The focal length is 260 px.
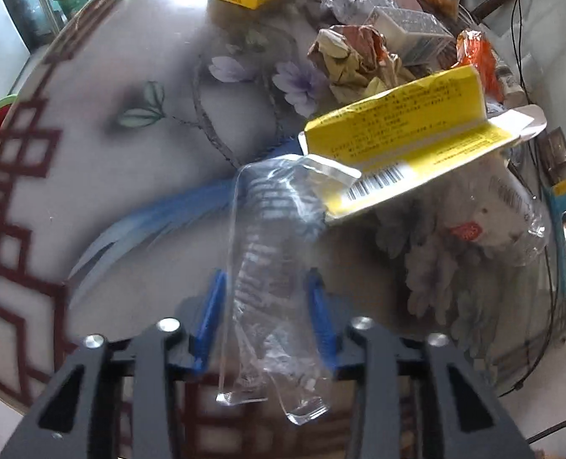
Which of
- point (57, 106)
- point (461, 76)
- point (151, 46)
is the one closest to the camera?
point (461, 76)

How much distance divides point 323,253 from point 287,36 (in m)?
0.172

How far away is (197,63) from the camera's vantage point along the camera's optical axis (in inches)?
5.64

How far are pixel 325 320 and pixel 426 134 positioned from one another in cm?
9.0

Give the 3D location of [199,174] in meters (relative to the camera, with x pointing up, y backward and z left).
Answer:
(0.029, -0.130, 0.044)

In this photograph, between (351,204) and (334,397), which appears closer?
(351,204)

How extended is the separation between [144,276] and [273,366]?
7.6 cm

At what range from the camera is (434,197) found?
0.165m

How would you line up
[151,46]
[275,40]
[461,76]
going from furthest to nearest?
[275,40] → [151,46] → [461,76]

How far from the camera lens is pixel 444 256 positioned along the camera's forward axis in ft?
0.521

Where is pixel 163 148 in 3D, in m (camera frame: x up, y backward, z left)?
(0.045, -0.128, 0.066)

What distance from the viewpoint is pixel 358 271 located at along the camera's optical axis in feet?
0.462

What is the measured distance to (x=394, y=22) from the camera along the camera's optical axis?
0.440 feet

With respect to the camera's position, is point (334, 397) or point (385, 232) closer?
point (334, 397)

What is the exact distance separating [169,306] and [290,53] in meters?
0.189

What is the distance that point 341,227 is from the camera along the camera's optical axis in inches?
5.62

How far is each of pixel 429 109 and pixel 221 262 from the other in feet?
0.405

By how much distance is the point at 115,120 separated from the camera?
123mm

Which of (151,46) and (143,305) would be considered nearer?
(143,305)

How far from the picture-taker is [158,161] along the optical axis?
0.126m

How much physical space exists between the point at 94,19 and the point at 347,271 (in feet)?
0.998

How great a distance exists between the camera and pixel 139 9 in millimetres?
144

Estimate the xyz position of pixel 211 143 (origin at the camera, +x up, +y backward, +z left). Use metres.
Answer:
(0.047, -0.135, 0.039)
